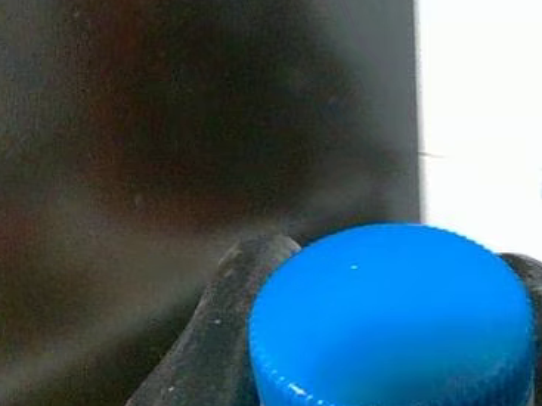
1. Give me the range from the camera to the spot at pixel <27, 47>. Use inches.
roughly 11.3 inches
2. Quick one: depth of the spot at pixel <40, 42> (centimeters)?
roughly 29.2 centimeters
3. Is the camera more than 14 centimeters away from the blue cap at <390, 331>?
no
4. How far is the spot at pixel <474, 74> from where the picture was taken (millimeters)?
roughly 557 millimeters
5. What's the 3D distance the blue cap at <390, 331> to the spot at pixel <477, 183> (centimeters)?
roughly 57.6 centimeters
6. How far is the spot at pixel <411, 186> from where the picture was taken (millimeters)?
roughly 557 millimeters
